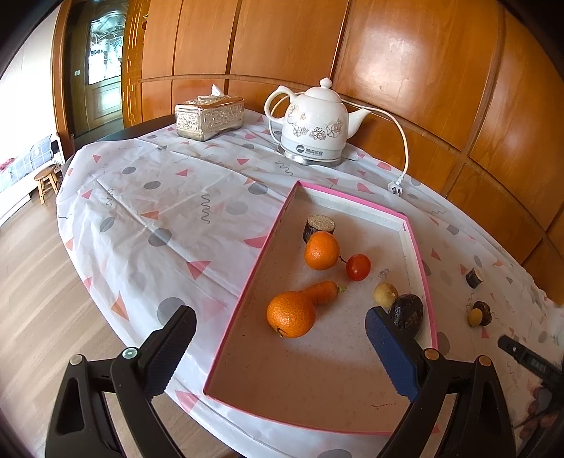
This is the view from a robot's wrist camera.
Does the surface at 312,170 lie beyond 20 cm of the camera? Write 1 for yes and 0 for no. 1
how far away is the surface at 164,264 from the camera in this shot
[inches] 8.3 in
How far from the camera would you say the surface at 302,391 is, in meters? 0.144 m
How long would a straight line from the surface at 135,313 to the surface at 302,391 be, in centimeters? 17.5 cm
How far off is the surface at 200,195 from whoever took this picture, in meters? 0.309 m
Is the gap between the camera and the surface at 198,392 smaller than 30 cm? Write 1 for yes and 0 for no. 1
